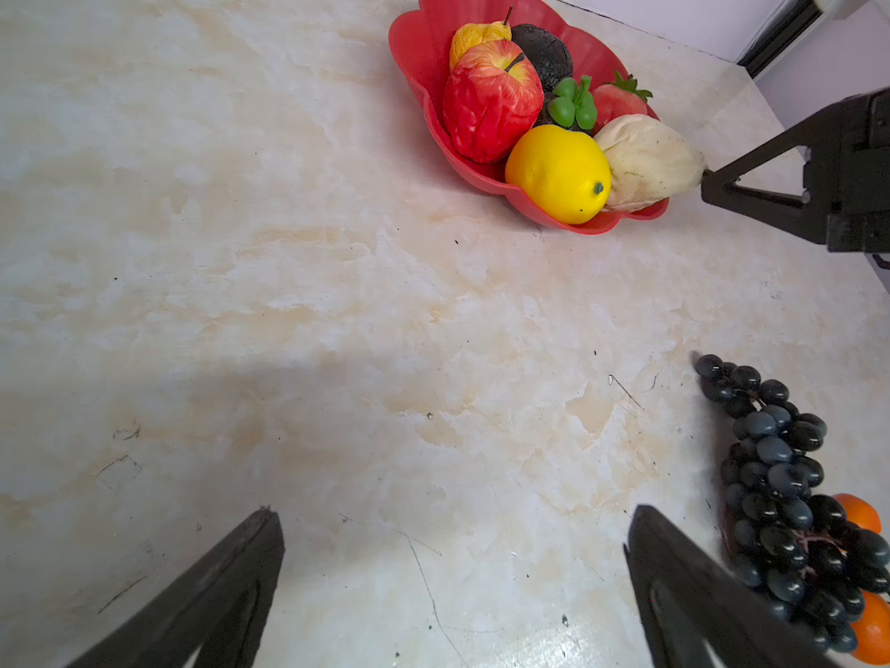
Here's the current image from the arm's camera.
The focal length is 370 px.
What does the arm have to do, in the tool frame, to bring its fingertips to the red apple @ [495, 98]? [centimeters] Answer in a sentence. The TCP reaches the red apple @ [495, 98] after a tool-frame translation of 3.2 cm right, 9.9 cm up and 23.1 cm forward.
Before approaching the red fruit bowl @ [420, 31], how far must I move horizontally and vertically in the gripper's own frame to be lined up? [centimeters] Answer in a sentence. The alignment correction needed for the red fruit bowl @ [420, 31] in the tool frame is 2.2 cm left and 14.3 cm up.
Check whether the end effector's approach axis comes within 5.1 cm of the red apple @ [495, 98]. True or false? False.
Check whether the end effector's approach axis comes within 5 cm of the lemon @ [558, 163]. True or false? False.
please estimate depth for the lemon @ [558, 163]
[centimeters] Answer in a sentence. Measured from the camera, the lemon @ [558, 163] is 24.4 cm away.
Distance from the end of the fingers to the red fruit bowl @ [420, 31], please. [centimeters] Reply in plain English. Straight-line range from the fingertips to the red fruit bowl @ [420, 31]: 31.7 cm.
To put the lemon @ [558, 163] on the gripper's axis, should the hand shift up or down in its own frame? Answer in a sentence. For pointing at the lemon @ [558, 163], the required vertical shift in the gripper's own frame is up.
